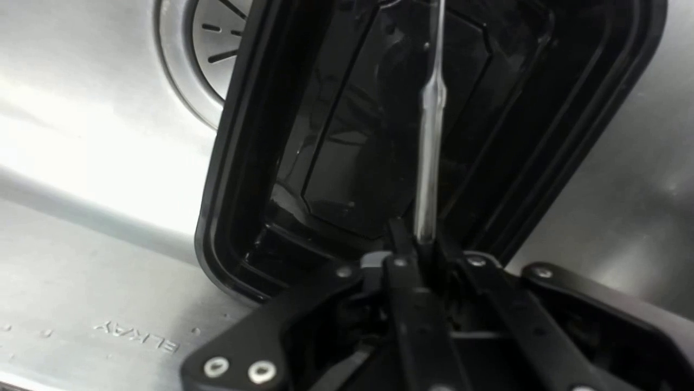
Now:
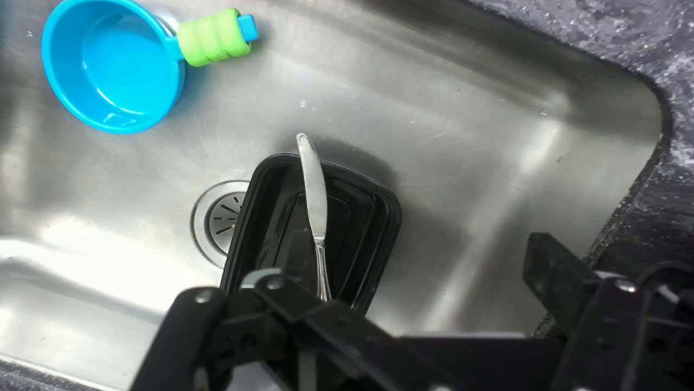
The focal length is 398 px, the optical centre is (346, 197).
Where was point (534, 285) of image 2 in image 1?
on the gripper
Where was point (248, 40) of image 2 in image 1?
out of view
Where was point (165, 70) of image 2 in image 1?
out of view
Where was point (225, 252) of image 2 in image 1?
[227, 103]
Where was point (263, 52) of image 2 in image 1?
out of view
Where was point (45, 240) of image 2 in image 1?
out of view
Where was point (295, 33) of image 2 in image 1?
out of view
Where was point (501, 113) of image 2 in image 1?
out of view
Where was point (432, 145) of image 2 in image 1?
out of view
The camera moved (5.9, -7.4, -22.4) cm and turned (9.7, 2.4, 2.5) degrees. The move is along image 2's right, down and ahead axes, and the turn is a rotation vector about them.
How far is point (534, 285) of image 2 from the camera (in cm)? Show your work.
Match in image 1: it moves with the camera, so can't triangulate
Depth ~ 15.5 cm
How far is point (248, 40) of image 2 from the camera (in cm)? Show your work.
Match in image 1: out of view, so can't triangulate
Depth ~ 33.2 cm
